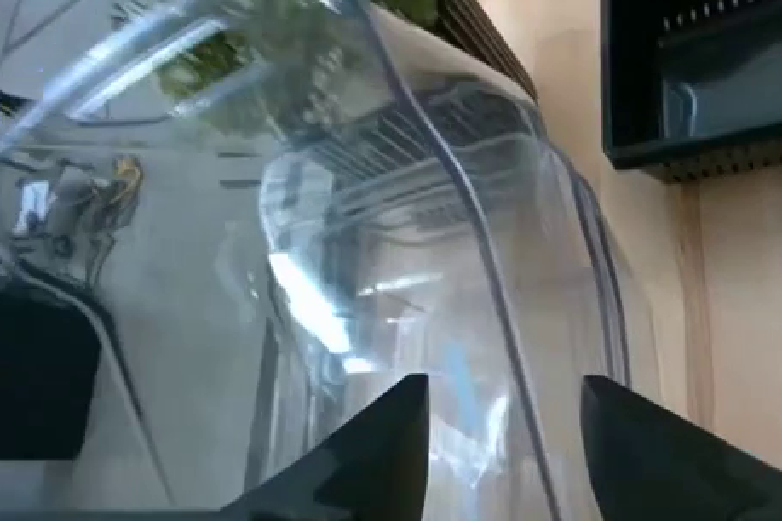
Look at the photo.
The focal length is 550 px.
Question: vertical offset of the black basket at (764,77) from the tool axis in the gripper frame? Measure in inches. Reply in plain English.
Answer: In the gripper's own frame, the vertical correction needed to align with the black basket at (764,77) is 2.7 inches up.

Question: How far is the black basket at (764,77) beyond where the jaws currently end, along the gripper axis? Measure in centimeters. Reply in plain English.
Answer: The approach depth from the fingertips to the black basket at (764,77) is about 22.2 centimeters.

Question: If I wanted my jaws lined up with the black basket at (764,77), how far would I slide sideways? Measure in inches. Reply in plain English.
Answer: Seen from the wrist camera, the black basket at (764,77) is offset from the fingertips by 6.1 inches right.

